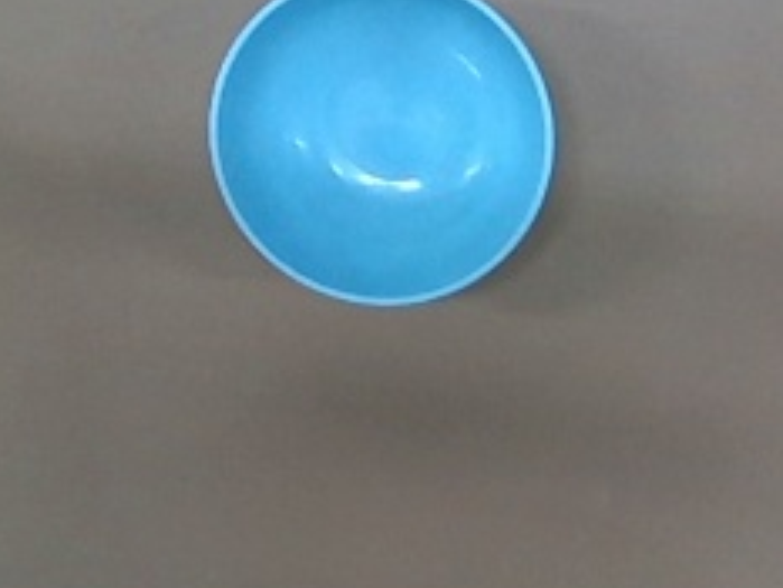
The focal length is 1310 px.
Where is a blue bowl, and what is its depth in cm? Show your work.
Location: (378, 105)
Edge pixels: (210, 136), (552, 136)
Span in pixels = 552 − 210 = 342 px
True span ≈ 13.6 cm
Distance = focal length × true span / span in pixels = 1310 × 13.6 / 342 = 52.1 cm
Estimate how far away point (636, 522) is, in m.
0.604
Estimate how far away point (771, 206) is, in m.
0.569
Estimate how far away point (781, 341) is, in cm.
58.3
